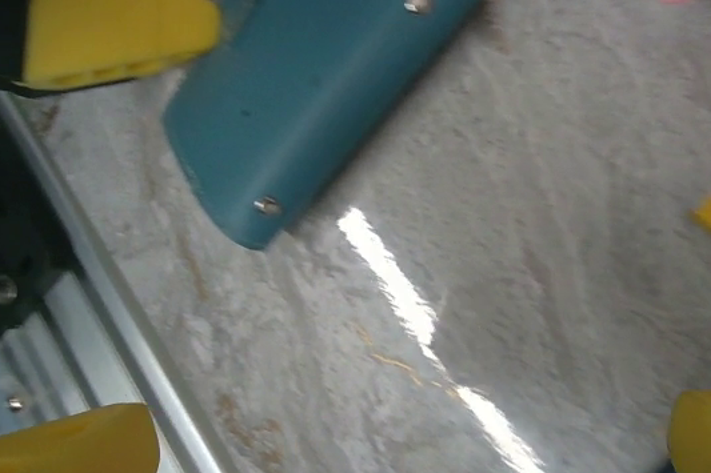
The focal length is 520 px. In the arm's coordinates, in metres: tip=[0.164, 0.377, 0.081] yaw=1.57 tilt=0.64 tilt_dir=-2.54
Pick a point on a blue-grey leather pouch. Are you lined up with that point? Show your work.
Blue-grey leather pouch: at (346, 3)
Spot straight below the gripper: (497, 358)
Gap right in the image: about -0.033 m
Gap up in the image: about 0.102 m
Image right, in the arm's axes = (cos(yaw), sin(yaw)) = (cos(1.57), sin(1.57)) = (0.001, 1.000)
Image up, in the arm's axes = (-sin(yaw), cos(yaw)) = (-1.000, 0.001)
Move = gap right * image right + gap up * image up = -0.033 * (0.001, 1.000) + 0.102 * (-1.000, 0.001) = (-0.102, -0.033) m
New position = tip + move = (0.164, 0.377) + (-0.102, -0.033) = (0.062, 0.344) m
Distance to move = sqrt((-0.102)^2 + (-0.033)^2) = 0.107 m
Lined up (within 0.02 m)? 0.107 >= 0.02, so no
